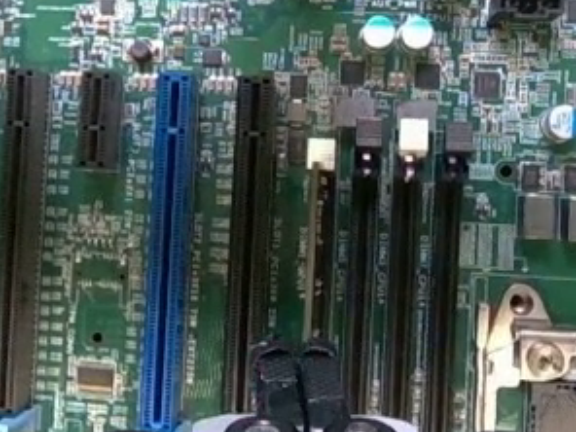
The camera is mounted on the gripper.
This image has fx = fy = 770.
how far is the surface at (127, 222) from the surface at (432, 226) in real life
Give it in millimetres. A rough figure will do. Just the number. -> 78
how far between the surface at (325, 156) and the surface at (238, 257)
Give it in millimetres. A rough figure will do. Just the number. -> 36
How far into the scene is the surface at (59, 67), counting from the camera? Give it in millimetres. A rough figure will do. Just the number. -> 201
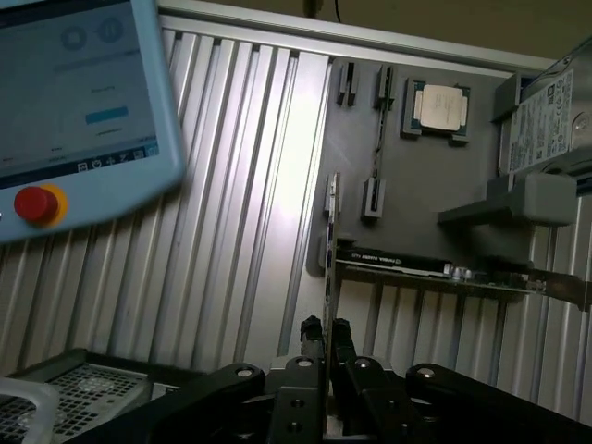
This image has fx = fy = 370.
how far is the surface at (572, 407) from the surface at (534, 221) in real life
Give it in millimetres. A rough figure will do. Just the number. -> 242
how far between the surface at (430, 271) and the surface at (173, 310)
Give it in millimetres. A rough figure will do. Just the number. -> 230
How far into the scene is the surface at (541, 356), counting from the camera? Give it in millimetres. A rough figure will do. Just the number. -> 337
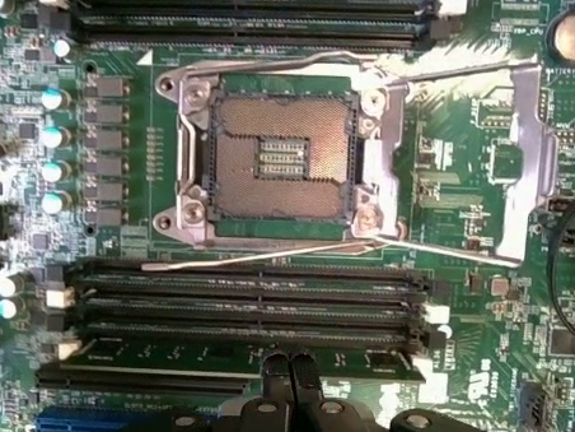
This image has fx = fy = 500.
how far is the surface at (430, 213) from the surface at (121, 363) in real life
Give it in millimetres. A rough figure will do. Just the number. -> 135
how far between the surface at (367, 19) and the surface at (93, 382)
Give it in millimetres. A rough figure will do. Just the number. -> 183
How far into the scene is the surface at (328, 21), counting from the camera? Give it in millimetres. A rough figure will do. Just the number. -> 197
